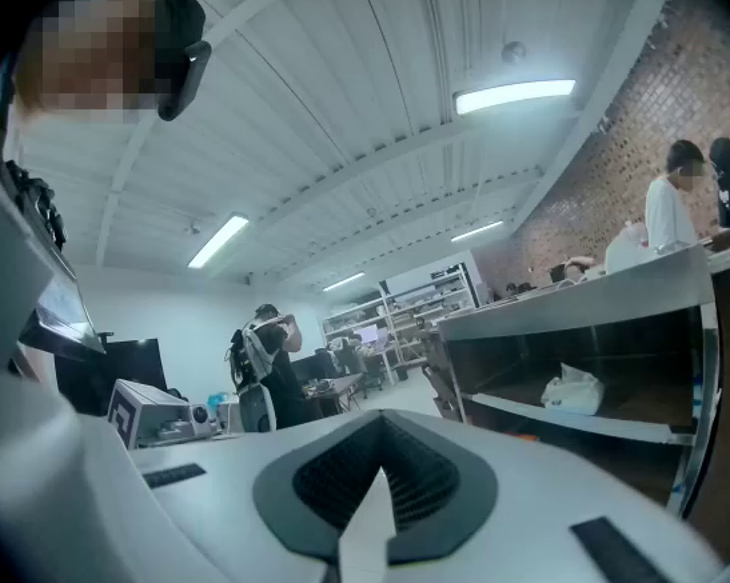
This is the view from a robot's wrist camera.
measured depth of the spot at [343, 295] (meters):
4.604
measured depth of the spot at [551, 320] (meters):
0.314
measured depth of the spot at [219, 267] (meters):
2.832
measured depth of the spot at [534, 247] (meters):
3.039
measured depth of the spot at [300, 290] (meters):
4.531
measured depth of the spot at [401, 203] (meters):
2.935
